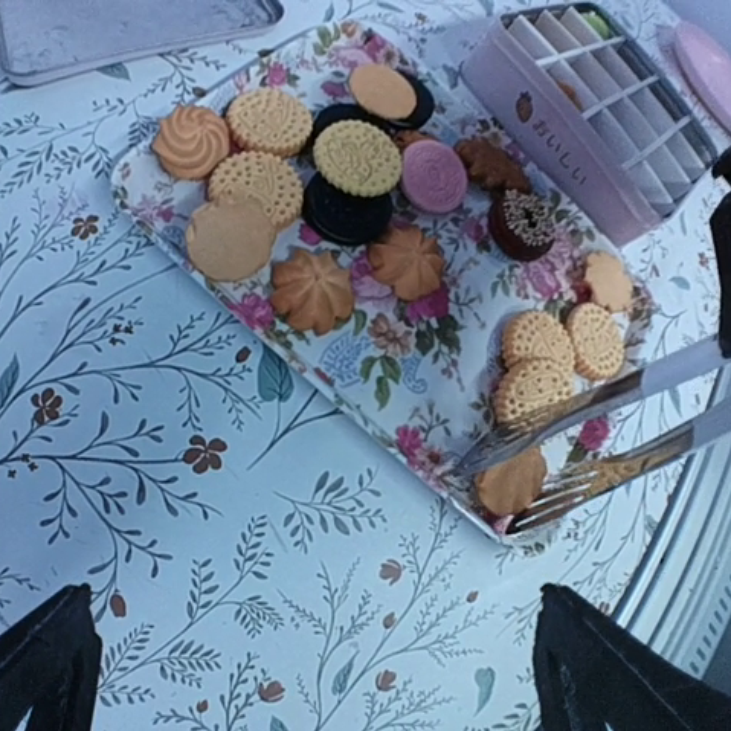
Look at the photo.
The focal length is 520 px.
<question>Which should be considered farther from the gripper's fingertips, the floral tray at (412, 367) or the golden cookie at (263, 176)?</question>
<answer>The golden cookie</answer>
<question>Measured from the pink compartment box at (626, 148), is the floral tray at (412, 367) up or down in the camera frame?</question>
<answer>Down</answer>
<question>To line up with the gripper, should the pink compartment box at (626, 148) travel right or left across the picture?</question>
<answer>Left</answer>
<question>Does 120 millimetres of forward motion overshoot the pink compartment box at (626, 148), in terms of where the gripper's fingertips end up? Reply YES or NO.</question>
<answer>NO</answer>
